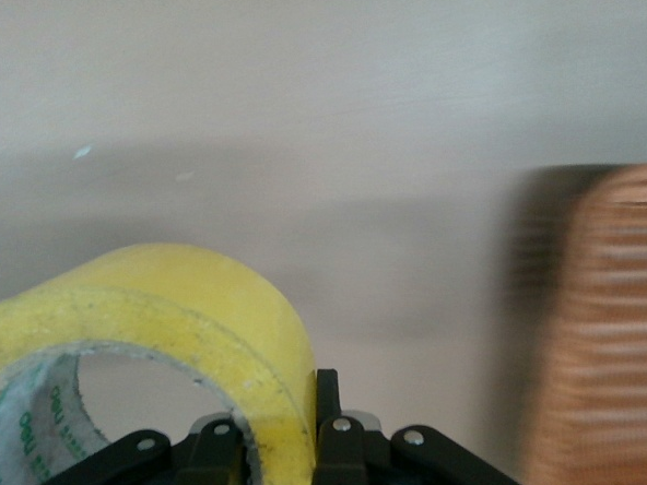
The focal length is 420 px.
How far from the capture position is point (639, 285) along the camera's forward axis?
333mm

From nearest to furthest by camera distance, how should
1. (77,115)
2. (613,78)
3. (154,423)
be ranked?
(77,115)
(613,78)
(154,423)

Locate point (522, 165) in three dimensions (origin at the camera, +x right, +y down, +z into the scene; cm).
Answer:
(14.1, -5.5, 29.9)

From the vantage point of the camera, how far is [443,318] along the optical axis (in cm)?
32.8

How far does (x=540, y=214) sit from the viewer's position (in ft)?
1.017

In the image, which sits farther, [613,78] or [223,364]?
[613,78]

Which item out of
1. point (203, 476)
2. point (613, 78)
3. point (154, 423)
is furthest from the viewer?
point (154, 423)

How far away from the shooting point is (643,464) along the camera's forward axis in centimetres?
38.8

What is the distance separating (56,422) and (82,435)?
0.015 meters

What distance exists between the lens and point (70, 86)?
10.24 inches

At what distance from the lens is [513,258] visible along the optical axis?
0.318m

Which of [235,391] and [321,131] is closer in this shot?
[235,391]

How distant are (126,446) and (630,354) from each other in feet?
1.289

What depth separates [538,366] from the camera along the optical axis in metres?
0.347

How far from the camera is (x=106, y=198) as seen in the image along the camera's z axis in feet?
0.923

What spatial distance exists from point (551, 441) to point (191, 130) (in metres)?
0.327

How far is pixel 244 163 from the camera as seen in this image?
283mm

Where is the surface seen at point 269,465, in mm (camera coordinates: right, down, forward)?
(-14, 59, 111)

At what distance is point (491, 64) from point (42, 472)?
0.312 meters

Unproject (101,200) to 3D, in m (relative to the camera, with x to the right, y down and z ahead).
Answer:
(-0.150, -0.028, 0.281)

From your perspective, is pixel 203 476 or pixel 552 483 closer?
pixel 203 476

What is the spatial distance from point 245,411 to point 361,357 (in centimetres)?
23.7

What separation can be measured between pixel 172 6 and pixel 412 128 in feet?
0.556
